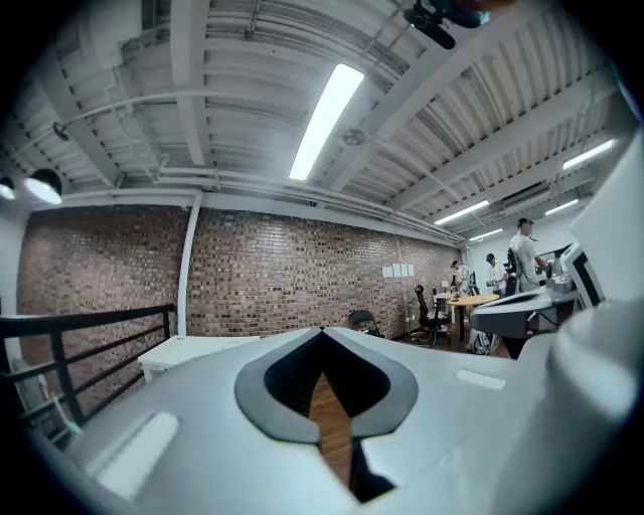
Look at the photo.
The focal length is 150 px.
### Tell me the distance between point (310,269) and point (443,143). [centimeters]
281.5 centimeters

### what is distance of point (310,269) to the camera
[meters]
2.360 meters

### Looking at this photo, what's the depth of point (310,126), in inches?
38.2 inches

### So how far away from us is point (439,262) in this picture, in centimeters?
435.7 centimeters

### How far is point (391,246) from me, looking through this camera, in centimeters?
335.0 centimeters

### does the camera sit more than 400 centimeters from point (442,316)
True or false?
false

